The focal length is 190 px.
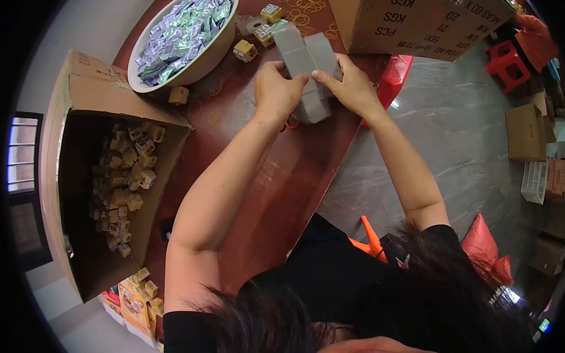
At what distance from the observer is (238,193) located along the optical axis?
0.815 feet

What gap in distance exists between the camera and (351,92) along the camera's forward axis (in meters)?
0.27

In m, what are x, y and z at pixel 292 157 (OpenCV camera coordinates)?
(0.021, -0.040, 0.406)

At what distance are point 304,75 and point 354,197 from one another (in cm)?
85.9

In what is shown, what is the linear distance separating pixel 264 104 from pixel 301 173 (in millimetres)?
193

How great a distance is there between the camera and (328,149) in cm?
39.0

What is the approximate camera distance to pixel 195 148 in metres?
0.45

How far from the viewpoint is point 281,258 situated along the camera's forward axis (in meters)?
0.42

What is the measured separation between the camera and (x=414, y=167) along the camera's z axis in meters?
0.26

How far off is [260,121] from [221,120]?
239 millimetres

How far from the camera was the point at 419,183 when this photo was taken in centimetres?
26.5

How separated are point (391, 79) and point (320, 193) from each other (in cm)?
50.5

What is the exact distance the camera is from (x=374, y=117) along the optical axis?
0.875ft

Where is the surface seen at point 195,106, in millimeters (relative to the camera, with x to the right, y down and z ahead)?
(-241, -188, 449)

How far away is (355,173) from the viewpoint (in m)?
0.99

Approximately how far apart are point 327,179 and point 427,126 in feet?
3.07

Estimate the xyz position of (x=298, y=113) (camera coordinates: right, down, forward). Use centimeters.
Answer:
(3.0, -12.6, 36.3)
